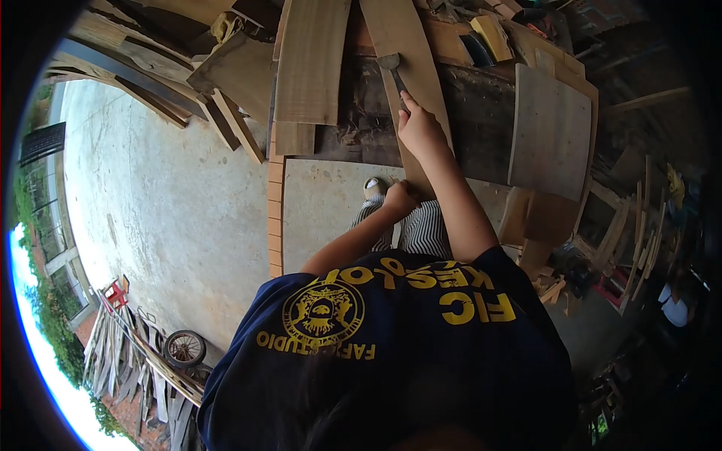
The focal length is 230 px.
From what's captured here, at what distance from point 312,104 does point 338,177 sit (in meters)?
0.865

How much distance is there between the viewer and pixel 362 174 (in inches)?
50.76

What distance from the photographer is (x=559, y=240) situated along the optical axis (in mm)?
480

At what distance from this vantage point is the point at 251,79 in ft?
2.154

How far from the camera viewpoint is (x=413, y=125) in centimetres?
35.6

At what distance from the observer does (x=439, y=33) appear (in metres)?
0.389

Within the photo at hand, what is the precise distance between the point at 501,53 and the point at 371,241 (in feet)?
1.763

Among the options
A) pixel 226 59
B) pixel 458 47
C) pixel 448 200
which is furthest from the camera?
pixel 226 59

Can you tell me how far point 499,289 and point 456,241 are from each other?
11.6 cm

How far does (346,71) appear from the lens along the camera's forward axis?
461mm

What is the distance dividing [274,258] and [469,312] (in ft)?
1.921

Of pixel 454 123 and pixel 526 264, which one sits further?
pixel 526 264

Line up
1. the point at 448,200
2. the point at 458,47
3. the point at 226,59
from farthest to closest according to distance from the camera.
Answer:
1. the point at 226,59
2. the point at 458,47
3. the point at 448,200

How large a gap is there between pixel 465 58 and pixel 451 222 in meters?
0.418

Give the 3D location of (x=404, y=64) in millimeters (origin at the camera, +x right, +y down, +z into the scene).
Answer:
(92, -363, 421)

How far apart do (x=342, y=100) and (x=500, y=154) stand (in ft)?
1.370

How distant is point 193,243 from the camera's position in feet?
5.259

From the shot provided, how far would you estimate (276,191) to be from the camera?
1.867 ft

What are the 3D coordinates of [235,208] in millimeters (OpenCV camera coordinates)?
(-911, -129, 1464)

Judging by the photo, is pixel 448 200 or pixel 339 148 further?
pixel 339 148

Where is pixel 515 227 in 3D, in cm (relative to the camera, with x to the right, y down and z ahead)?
(41.3, 0.4, 53.1)

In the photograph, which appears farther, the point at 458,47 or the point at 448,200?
the point at 458,47

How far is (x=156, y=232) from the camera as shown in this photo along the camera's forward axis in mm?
1632
